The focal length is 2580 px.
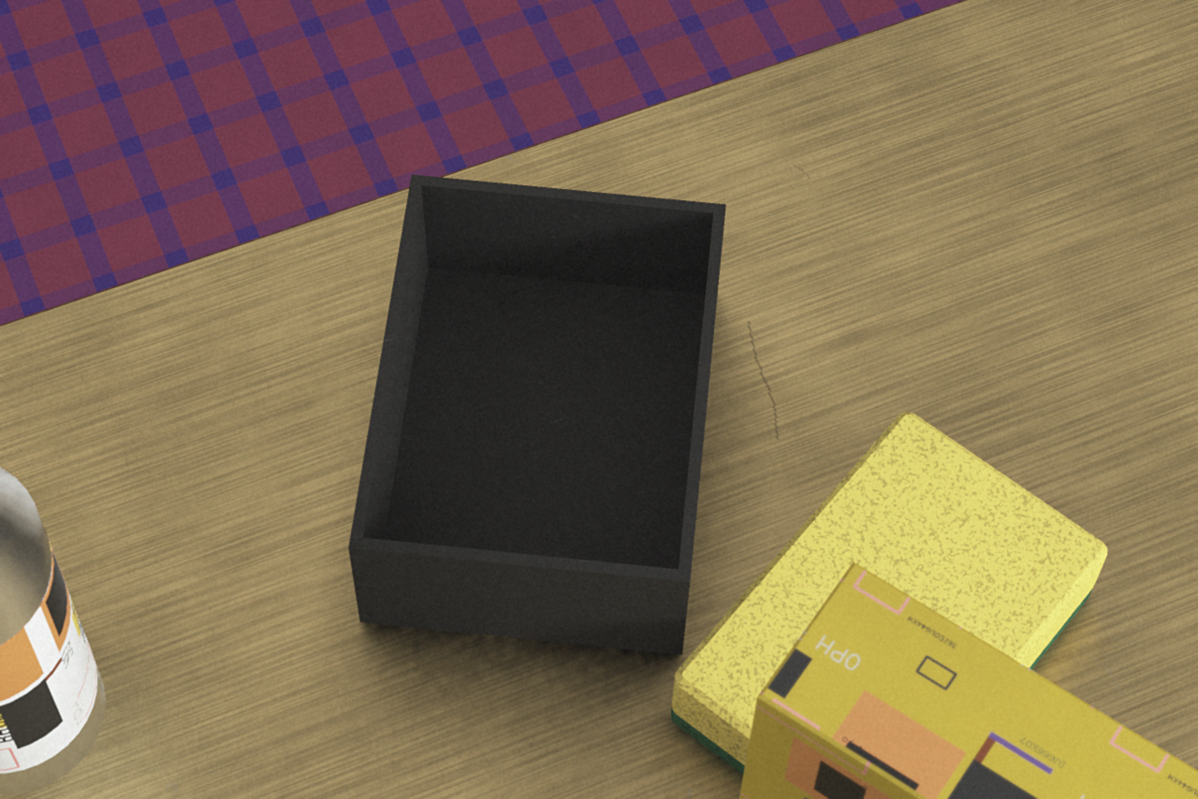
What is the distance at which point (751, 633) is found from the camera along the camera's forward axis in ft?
2.272

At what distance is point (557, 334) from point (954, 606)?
0.150 meters

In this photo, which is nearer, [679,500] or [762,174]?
[679,500]

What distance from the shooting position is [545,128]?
6.385 feet

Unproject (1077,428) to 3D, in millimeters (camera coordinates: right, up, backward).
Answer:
(141, -9, -758)

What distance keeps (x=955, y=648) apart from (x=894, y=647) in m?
0.013

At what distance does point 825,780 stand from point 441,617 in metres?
0.187

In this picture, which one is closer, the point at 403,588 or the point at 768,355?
the point at 403,588

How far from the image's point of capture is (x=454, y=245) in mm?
767

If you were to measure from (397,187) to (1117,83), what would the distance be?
114.3 cm

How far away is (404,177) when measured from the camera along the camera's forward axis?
1922 millimetres

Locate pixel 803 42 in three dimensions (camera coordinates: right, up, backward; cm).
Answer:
(15.8, 27.5, -199.0)

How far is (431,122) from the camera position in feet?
6.390

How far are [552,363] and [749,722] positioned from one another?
5.42 inches

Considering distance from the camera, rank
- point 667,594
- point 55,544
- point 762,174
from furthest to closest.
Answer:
1. point 762,174
2. point 55,544
3. point 667,594

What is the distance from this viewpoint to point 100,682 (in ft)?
2.315

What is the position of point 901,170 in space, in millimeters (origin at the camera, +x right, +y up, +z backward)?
(94, 71, -803)

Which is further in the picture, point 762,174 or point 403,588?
point 762,174

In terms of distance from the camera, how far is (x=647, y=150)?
805 millimetres

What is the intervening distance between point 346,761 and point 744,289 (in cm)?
19.0

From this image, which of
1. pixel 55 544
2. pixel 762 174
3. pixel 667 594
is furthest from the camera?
pixel 762 174

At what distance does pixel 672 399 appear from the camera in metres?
0.758

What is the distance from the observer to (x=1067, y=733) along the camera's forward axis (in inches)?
21.17
